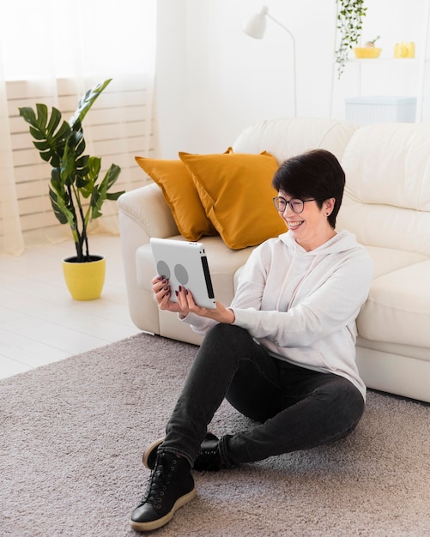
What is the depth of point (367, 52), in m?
4.348
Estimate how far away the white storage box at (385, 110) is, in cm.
426.6
